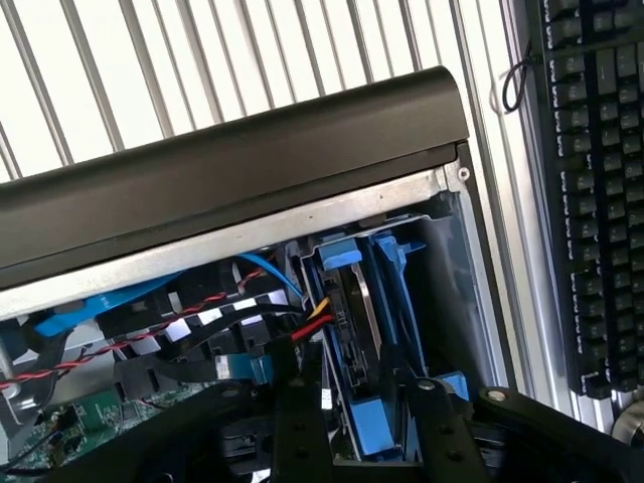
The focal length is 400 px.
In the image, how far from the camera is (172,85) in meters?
0.305

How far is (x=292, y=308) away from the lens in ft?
0.767

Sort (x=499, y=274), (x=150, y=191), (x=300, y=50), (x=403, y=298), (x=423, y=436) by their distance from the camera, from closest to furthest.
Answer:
(x=423, y=436)
(x=150, y=191)
(x=403, y=298)
(x=300, y=50)
(x=499, y=274)

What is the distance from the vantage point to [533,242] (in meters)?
0.350

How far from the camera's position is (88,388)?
12.54 inches

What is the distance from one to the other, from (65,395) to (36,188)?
0.811 feet

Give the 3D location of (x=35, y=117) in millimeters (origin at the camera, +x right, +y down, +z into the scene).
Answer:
(-217, -98, 297)

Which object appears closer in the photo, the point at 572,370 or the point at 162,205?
the point at 162,205

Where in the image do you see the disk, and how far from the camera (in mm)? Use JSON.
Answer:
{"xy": [351, 312], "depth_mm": 179}

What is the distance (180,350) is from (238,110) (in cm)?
18.8

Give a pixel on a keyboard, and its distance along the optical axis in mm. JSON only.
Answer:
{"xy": [594, 200], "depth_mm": 307}

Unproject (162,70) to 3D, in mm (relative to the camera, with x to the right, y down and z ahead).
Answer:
(-123, -135, 303)

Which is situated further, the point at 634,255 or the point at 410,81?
the point at 634,255

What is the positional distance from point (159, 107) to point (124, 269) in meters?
0.202

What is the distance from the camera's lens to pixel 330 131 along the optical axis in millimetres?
148

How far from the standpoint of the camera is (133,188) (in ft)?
0.474

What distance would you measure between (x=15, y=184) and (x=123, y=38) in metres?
0.204

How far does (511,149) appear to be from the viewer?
335mm

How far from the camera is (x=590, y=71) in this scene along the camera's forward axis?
295 mm
